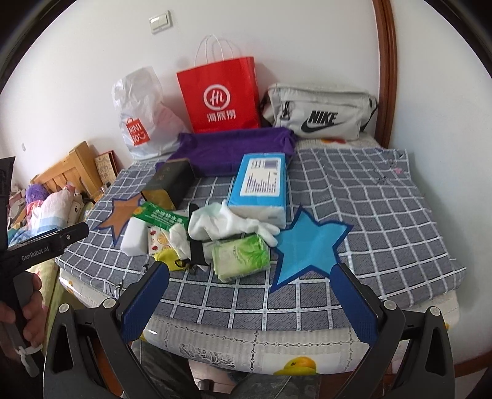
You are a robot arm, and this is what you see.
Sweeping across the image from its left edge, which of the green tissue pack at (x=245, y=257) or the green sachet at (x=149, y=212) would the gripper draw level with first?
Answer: The green sachet.
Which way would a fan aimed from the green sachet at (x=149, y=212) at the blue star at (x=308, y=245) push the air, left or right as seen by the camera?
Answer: Right.
